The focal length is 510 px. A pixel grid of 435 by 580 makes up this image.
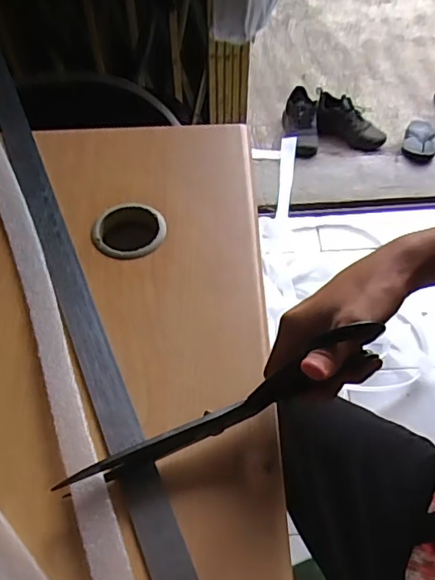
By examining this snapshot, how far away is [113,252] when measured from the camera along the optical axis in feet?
1.597

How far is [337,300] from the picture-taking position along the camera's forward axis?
0.344 meters

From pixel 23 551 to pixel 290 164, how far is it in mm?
1545

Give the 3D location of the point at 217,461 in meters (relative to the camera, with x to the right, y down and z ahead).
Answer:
(-0.001, 0.126, 0.354)

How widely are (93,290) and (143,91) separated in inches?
27.72

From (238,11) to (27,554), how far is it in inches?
38.23

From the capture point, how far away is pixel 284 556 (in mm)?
315

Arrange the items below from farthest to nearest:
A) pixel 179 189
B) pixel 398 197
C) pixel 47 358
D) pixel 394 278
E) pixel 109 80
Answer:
pixel 398 197 > pixel 109 80 > pixel 179 189 > pixel 47 358 > pixel 394 278

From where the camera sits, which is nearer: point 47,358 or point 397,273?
point 397,273

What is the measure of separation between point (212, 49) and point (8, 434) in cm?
100.2

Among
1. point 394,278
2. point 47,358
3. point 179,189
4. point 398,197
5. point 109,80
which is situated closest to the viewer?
point 394,278

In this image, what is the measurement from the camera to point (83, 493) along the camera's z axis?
12.93 inches

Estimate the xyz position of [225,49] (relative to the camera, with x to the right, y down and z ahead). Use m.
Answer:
(0.014, -0.447, 1.192)

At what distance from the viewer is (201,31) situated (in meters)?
1.148

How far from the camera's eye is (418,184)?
1.661 meters

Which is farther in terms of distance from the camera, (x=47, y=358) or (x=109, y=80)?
(x=109, y=80)

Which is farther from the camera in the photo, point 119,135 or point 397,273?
point 119,135

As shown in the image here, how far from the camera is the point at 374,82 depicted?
81.79 inches

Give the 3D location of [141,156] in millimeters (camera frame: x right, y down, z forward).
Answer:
(-78, -123, 575)

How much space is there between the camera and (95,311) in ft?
1.441

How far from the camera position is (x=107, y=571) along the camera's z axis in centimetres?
29.5

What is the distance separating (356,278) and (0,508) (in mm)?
289

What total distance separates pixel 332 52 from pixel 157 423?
6.960ft
